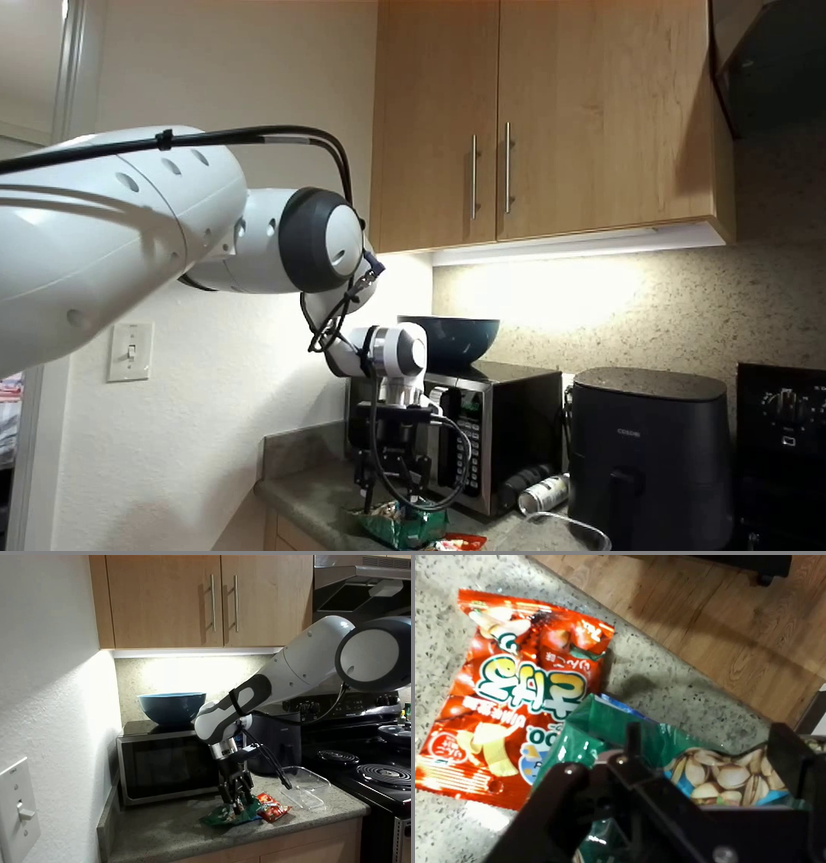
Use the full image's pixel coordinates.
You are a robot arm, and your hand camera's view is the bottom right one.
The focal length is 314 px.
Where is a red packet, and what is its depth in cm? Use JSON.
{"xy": [502, 696], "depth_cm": 20.8}
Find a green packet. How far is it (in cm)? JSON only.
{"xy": [730, 775], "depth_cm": 17.2}
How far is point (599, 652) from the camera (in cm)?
21.8
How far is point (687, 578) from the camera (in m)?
1.070
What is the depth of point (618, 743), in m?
0.176
